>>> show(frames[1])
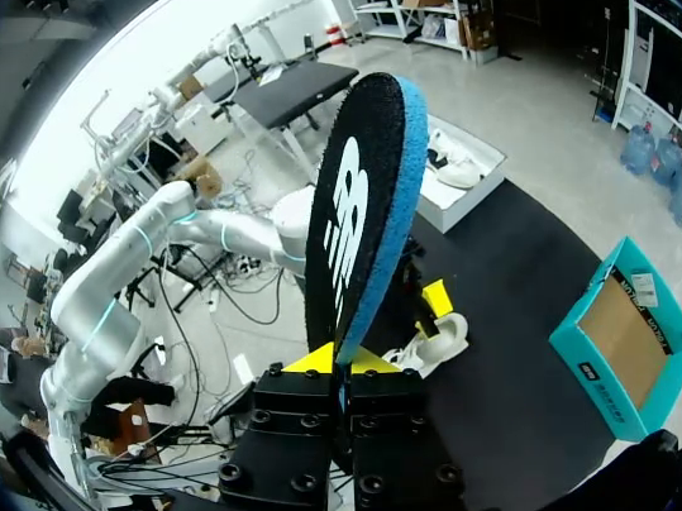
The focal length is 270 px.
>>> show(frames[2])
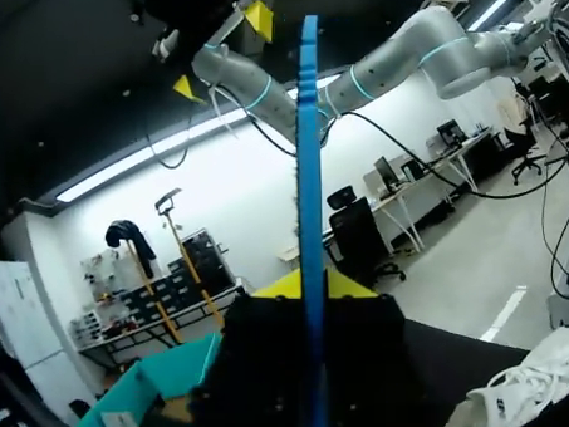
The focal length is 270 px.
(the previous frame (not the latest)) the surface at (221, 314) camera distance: 1.79 metres.
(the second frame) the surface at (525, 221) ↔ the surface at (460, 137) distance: 2.37 metres.
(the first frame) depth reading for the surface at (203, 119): 2.87 metres.
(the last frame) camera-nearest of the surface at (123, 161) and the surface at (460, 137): The surface at (123, 161).
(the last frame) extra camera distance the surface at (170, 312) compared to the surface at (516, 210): 0.63 metres.
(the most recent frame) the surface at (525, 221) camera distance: 1.63 metres.
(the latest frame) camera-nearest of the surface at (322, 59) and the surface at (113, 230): The surface at (113, 230).
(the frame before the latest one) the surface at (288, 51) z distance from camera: 3.63 metres.
